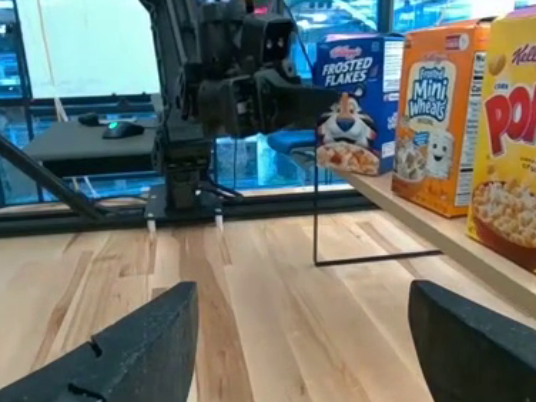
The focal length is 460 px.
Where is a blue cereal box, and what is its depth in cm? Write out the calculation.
Location: (359, 57)
Edges: (349, 170), (360, 35)
Apparent size = √((360 - 349)² + (170 - 35)²) = 135 px
Physical size ≈ 12.3 cm
Distance = focal length × physical size / apparent size = 460 × 12.3 / 135 = 41.9 cm
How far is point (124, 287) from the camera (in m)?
0.550
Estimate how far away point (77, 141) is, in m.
1.208
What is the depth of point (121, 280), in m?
0.567
